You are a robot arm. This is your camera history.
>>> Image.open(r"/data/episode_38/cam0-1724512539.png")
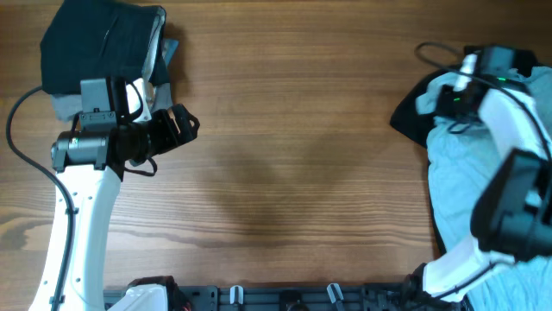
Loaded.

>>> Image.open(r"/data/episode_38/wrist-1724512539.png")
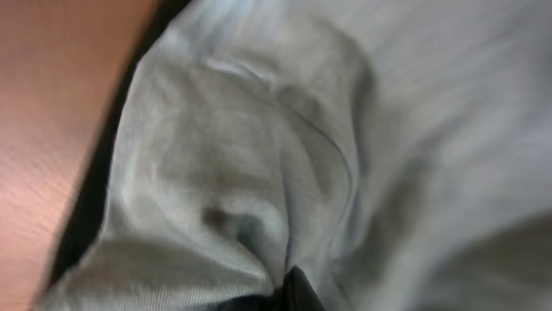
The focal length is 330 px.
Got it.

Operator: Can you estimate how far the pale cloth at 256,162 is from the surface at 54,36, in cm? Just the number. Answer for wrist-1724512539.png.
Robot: 11.3
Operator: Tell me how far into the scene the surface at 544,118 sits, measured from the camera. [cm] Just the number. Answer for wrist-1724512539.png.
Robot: 14.6
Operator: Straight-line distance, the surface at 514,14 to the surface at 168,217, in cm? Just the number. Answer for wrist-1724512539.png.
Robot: 16.8
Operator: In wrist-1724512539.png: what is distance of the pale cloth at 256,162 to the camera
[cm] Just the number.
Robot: 13.2
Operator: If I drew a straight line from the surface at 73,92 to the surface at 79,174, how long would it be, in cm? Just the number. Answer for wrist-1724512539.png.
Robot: 3.9
